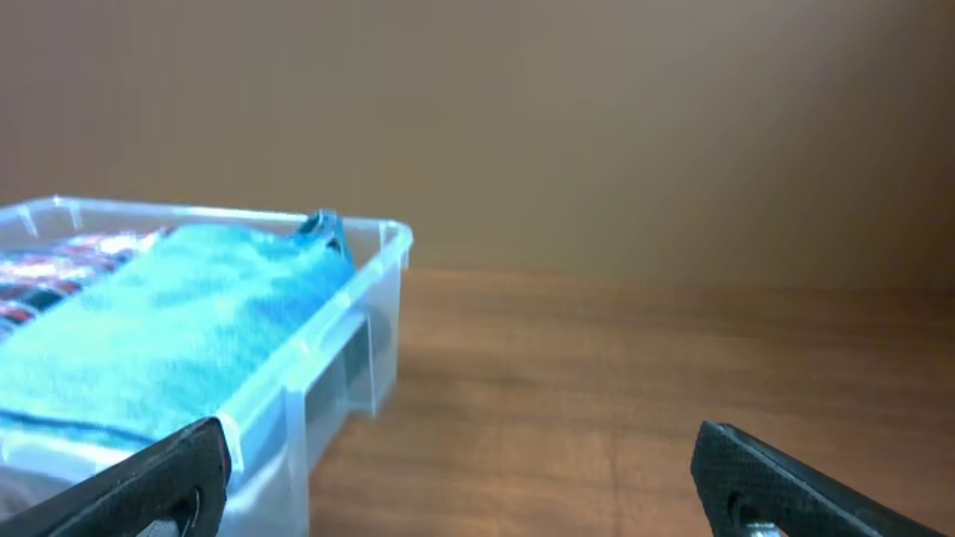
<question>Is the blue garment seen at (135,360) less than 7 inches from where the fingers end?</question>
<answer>Nope</answer>
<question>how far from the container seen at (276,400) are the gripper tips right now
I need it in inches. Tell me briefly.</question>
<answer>About 6.4 inches straight-line.</answer>
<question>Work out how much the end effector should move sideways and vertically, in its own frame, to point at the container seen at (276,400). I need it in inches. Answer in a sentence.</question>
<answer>You'd move 3.6 inches to the left and 3.1 inches down.</answer>
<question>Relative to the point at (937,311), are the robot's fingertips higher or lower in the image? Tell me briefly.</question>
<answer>In the image, the robot's fingertips appear lower than the point at (937,311).</answer>
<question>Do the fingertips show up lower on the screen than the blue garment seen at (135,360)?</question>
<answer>Yep.</answer>
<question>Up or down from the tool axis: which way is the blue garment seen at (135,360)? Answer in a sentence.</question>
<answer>Go down.</answer>
